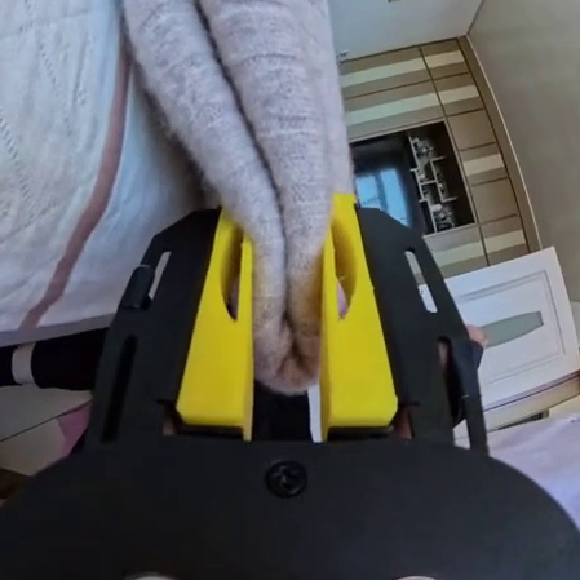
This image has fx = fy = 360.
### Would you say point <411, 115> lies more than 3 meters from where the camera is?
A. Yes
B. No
A

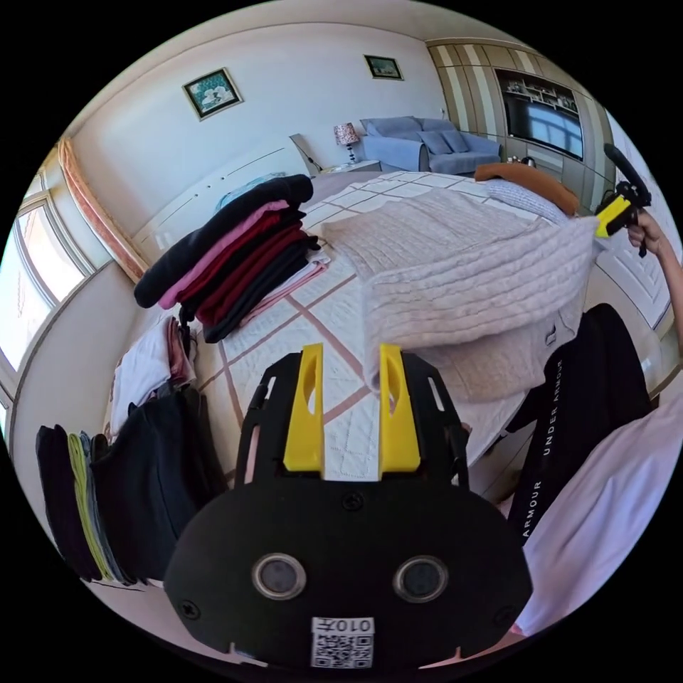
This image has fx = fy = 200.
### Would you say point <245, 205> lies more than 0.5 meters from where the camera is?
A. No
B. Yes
A

